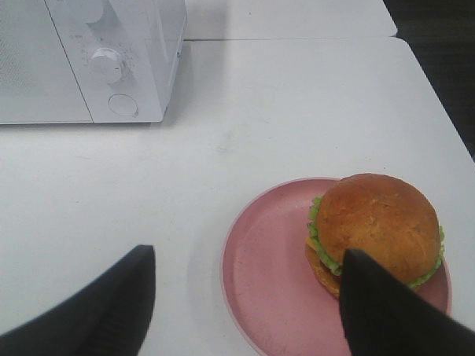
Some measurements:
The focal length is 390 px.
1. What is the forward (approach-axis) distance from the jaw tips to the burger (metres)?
0.172 m
